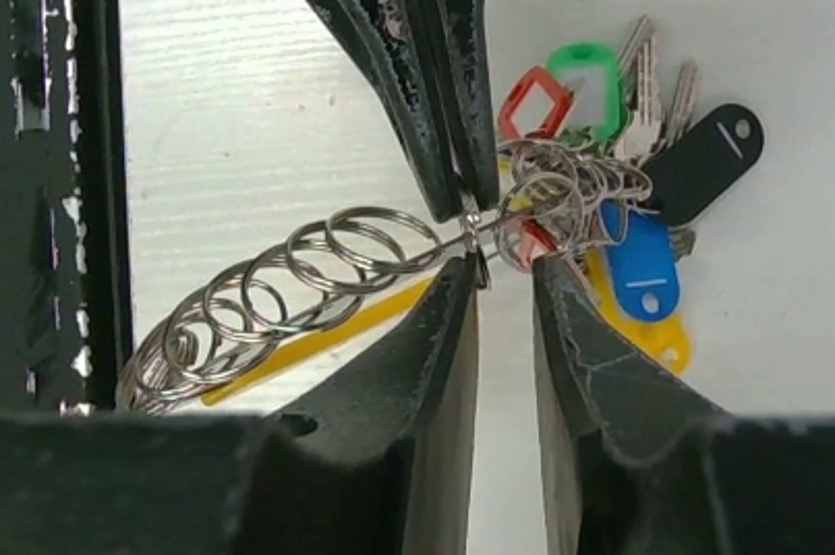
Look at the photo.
The real width of the black tag at (720,148) is roughly 2.2 centimeters.
The width across the blue tag at (647,286) works out to 1.9 centimeters.
The physical length of the black tag at (720,148) comes to roughly 4.5 centimeters.
From where the picture was taken, the yellow tag at (666,338) is about 25.4 centimeters away.
The picture puts the blue tag at (647,286) at a depth of 24.6 centimeters.
Along the camera's viewing axis, the black tag at (720,148) is 25.2 centimeters out.
